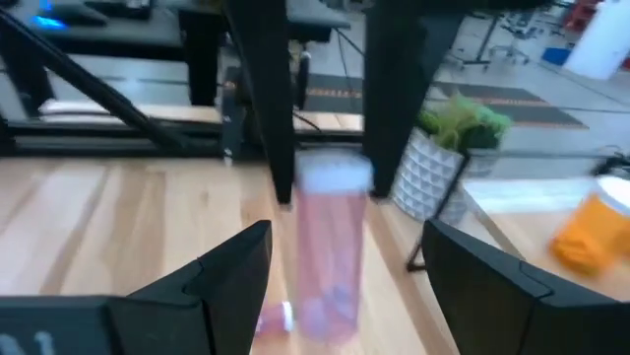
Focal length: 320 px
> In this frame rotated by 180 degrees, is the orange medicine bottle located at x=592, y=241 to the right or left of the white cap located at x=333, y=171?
left
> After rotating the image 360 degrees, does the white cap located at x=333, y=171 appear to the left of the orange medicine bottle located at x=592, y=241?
yes
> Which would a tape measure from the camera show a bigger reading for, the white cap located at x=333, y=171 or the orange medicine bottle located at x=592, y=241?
the orange medicine bottle
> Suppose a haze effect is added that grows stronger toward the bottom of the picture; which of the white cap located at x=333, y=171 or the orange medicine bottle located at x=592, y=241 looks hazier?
the orange medicine bottle
